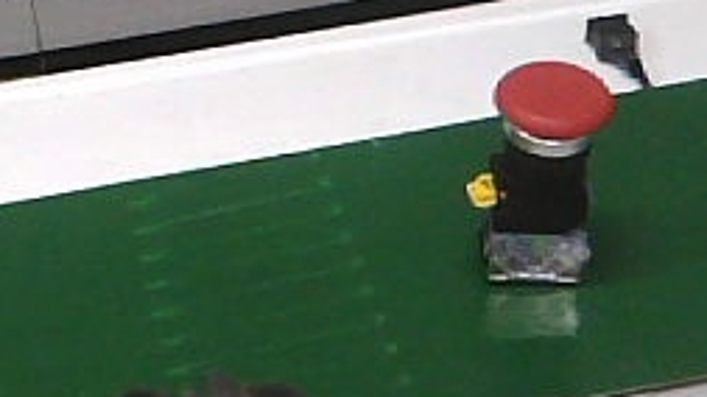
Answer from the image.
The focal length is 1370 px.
Could you tell me whether the red button located at (551, 99) would fit into a gap 1.6 cm wide?
No
distance camera the red button located at (551, 99)
Reply in plain English.
Close to 45.9 cm.
